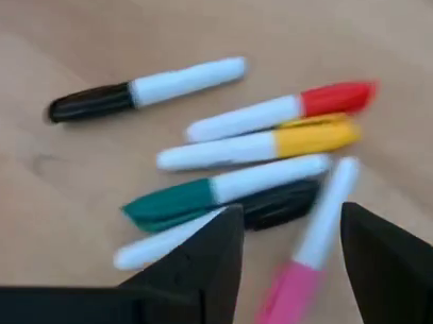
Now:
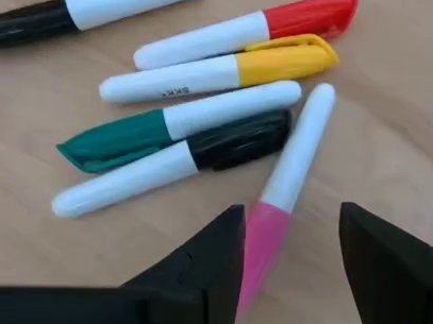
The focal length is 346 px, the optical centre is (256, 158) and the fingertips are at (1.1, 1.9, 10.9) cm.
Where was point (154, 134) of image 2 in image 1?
[202, 199]
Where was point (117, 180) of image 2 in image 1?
[170, 238]
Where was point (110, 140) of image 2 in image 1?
[165, 204]
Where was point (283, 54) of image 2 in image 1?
[312, 131]
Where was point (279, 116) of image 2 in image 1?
[308, 185]
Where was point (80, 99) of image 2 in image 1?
[140, 167]
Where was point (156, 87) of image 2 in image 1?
[206, 158]
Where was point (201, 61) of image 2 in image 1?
[244, 136]
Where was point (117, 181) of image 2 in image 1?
[170, 238]
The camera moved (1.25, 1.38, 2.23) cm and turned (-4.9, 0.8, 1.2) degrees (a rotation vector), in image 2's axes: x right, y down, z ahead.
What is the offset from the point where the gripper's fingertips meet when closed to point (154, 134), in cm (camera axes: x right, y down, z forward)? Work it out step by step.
Same point in image 1: (202, 199)
Lens distortion: small
Corrected for the turn = (202, 199) rotated by (4.9, -0.8, -1.2) degrees = (198, 170)
Parallax in x = 198 − 154 = 44 px
Pixels from centre = 198 − 256 = -58 px
Depth = (focal length × move right − pixels from centre × move ahead) / parallax = (346 × 1.25 − (-58) × 2.23) / 44 = (432.5 − (-129.34)) / 44 = 561.84 / 44 = 12.8 cm
Right of the camera = (x − centre x) × depth / focal length = (154 − 256) × 12.8 / 346 = -3.8 cm
Down from the camera = (y − centre y) × depth / focal length = (134 − 158) × 12.8 / 346 = -0.9 cm
Offset = (right, down, depth) − fingertips = (-3.8, -0.9, 12.8) − (1.1, 1.9, 10.9) = (-4.9, -2.8, 1.9) cm
Between the fingers? no
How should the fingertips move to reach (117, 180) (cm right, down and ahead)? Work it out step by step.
Same point in image 1: (170, 238)
Lens distortion: small
Corrected for the turn = (170, 238) rotated by (4.9, -0.8, -1.2) degrees = (168, 209)
Parallax in x = 168 − 117 = 51 px
Pixels from centre = 168 − 256 = -88 px
Depth = (focal length × move right − pixels from centre × move ahead) / parallax = (346 × 1.25 − (-88) × 2.23) / 51 = (432.5 − (-196.24)) / 51 = 628.74 / 51 = 12.3 cm
Right of the camera = (x − centre x) × depth / focal length = (117 − 256) × 12.3 / 346 = -4.9 cm
Down from the camera = (y − centre y) × depth / focal length = (180 − 158) × 12.3 / 346 = 0.8 cm
Offset = (right, down, depth) − fingertips = (-4.9, 0.8, 12.3) − (1.1, 1.9, 10.9) = (-6.0, -1.1, 1.4) cm
Between the fingers? no
